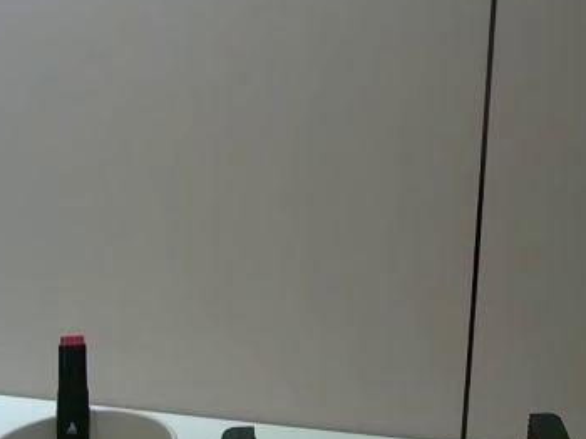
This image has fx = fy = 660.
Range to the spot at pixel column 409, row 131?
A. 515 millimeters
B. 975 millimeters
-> A.
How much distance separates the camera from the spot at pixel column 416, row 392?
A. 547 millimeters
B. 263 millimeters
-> A.
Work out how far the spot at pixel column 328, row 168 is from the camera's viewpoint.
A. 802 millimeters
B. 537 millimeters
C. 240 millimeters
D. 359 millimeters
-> B.
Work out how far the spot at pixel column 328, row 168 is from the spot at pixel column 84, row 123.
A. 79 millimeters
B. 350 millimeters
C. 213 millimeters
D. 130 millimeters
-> C.
